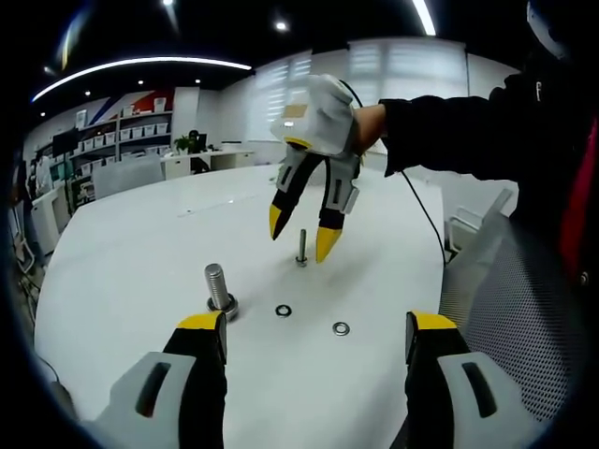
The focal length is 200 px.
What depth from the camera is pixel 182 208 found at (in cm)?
48.6

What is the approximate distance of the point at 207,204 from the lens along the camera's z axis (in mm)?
526

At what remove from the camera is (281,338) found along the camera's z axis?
184 mm

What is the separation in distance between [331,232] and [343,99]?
0.465ft

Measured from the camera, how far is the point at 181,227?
379mm

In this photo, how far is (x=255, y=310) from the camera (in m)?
0.215

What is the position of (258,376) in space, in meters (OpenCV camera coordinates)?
(-0.047, 0.132, 0.139)

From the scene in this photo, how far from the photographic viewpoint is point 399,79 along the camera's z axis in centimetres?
179.0

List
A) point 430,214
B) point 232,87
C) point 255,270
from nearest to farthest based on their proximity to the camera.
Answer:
point 255,270
point 430,214
point 232,87

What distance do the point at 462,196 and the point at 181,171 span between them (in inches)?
132.35

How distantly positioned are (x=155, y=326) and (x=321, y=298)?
8.37 inches

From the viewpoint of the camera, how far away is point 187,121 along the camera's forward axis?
11.820ft

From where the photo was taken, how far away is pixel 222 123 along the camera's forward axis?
4253 mm

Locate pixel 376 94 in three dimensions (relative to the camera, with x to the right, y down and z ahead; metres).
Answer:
(0.854, -1.763, 2.055)

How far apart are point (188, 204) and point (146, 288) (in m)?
0.383

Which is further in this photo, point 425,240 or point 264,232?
point 425,240

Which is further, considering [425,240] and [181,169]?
[181,169]

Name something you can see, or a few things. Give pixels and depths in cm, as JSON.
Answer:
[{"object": "small bolt", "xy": [301, 247], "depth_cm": 29.8}]
